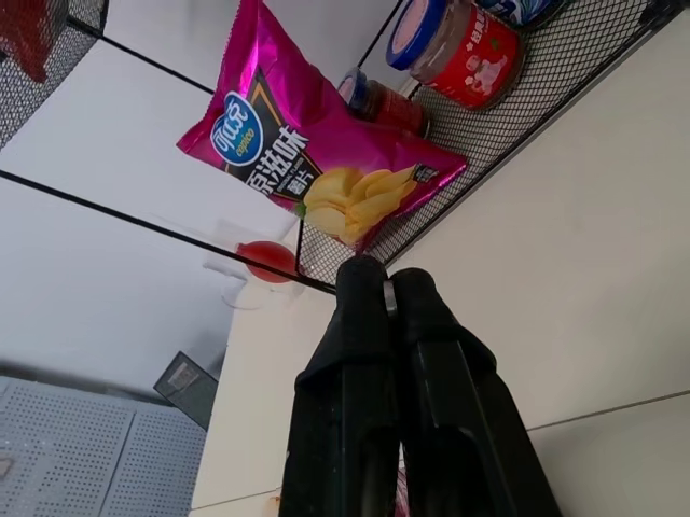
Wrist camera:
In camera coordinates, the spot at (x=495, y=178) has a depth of 11.1 inches.
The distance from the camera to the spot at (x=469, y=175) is 11.9 inches.
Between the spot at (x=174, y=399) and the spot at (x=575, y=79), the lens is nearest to the spot at (x=575, y=79).
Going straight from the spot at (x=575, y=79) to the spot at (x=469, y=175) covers 3.4 inches.
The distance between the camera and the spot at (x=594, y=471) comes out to 6.5 inches.
